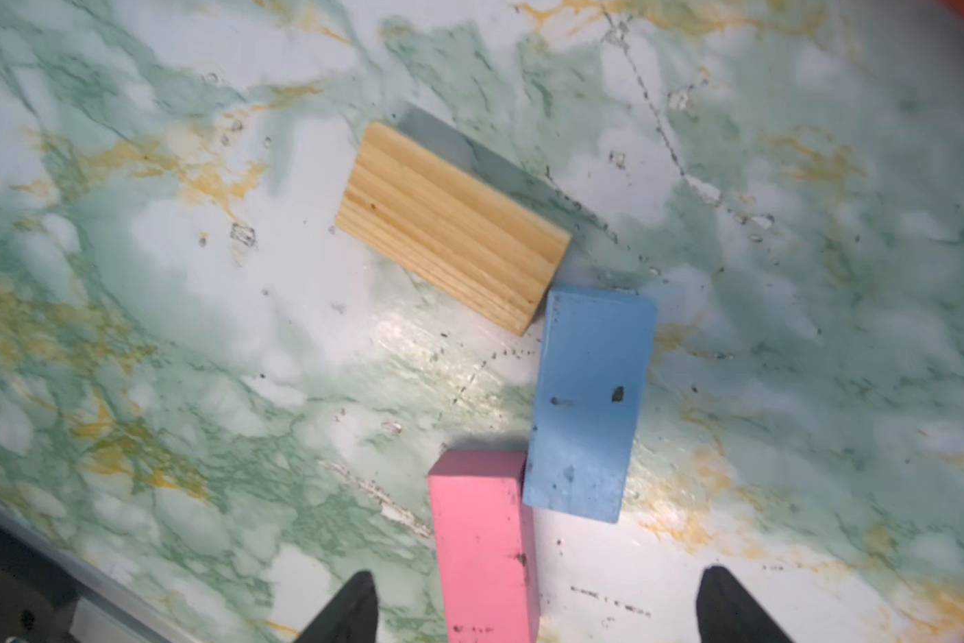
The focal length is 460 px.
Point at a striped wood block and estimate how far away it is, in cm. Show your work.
Location: (447, 223)
Endpoints: (353, 169), (548, 288)
Size in the image = √((548 - 353)² + (288 - 169)²) = 228 px
Real size ≈ 6.0 cm
Distance from the camera = focal length · real size / size in the image = 460 · 6.0 / 228 = 12.1 cm
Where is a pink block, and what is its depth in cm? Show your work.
Location: (484, 550)
Endpoints: (436, 552), (534, 543)
Size in the image = √((534 - 436)² + (552 - 543)²) = 98 px
Real size ≈ 3.1 cm
Distance from the camera = focal length · real size / size in the image = 460 · 3.1 / 98 = 14.6 cm
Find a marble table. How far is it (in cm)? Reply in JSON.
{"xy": [127, 287], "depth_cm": 16.0}
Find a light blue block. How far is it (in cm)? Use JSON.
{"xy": [589, 402], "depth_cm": 12.7}
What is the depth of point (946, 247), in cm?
11.6
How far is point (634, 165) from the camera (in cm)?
12.5
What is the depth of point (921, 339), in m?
0.122
